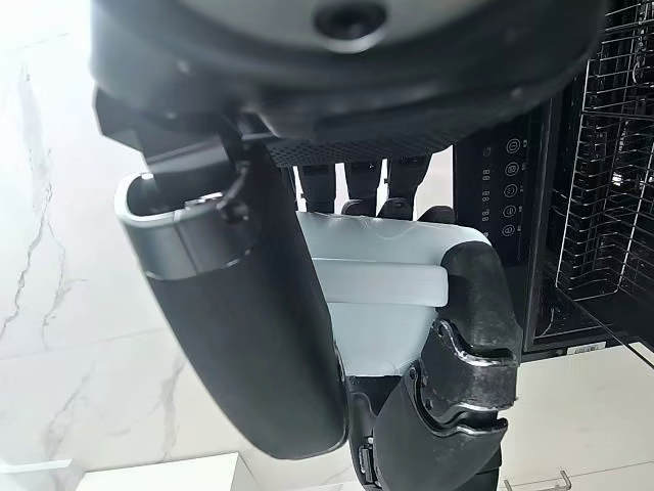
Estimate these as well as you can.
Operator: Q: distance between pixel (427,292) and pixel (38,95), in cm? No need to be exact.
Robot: approx 86 centimeters
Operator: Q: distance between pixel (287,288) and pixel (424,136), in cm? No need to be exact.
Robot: approx 4 centimeters
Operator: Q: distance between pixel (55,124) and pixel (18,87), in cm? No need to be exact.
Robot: approx 9 centimeters
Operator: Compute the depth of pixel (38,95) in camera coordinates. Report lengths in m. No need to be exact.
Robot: That's 0.61 meters.
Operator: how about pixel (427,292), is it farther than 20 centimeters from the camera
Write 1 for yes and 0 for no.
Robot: 0
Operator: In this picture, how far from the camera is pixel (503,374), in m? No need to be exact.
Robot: The camera is 0.10 meters from pixel (503,374).
